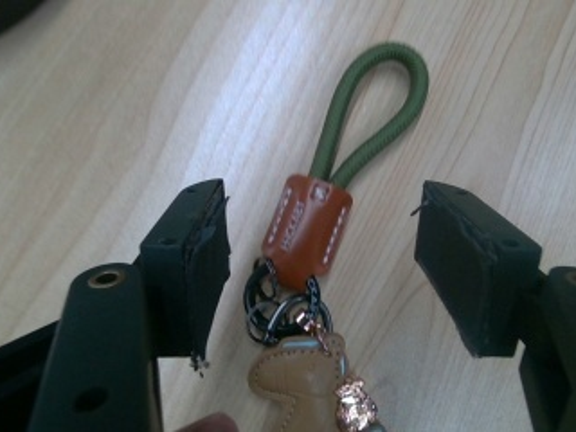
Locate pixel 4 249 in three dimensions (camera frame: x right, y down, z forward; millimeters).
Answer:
(-105, 12, 147)

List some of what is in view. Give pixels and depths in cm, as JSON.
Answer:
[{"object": "table", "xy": [53, 135], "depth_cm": 15.3}, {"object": "tan leather charm", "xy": [296, 378], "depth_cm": 13.4}, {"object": "keychain", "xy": [314, 261], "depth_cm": 13.9}]

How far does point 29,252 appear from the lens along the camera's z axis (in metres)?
0.148

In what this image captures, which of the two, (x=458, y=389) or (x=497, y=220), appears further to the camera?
(x=458, y=389)

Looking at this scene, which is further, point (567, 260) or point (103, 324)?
point (567, 260)

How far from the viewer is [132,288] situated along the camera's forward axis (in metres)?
0.072

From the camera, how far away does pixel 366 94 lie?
0.519 feet

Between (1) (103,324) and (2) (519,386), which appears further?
(2) (519,386)

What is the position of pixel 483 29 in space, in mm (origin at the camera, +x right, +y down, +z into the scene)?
(83, -80, 163)

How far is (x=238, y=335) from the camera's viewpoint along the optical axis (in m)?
0.145

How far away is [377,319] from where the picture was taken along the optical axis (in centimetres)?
14.7

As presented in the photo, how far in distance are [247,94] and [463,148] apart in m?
0.090

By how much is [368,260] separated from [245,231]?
0.158 feet

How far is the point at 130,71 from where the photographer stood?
0.515 ft

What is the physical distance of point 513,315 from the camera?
0.079 metres

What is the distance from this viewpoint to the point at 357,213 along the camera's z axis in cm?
15.2

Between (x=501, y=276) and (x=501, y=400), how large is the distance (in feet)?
0.318

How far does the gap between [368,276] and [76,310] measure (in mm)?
106
